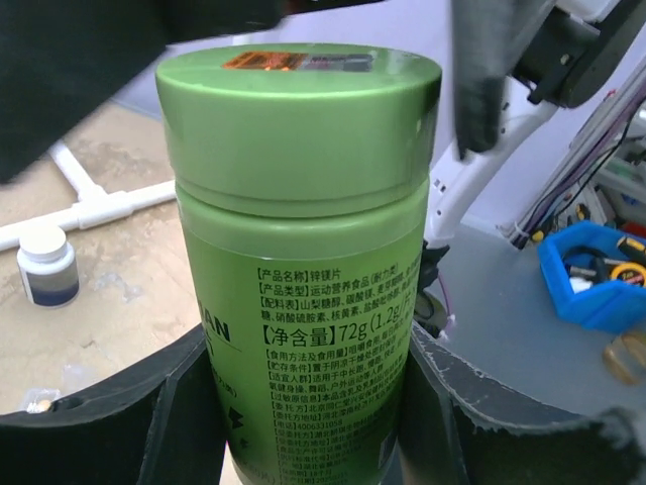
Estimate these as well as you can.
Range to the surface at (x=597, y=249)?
approximately 74.5 cm

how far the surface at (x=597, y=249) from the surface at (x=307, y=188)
approximately 83.5 cm

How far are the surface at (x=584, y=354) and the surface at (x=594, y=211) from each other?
approximately 48.1 cm

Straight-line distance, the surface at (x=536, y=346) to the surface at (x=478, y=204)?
approximately 29.2 cm

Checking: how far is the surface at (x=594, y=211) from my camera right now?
approximately 100.8 cm

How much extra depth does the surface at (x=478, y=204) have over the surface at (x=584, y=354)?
approximately 16.0 cm

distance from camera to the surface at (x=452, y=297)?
approximately 67.6 cm

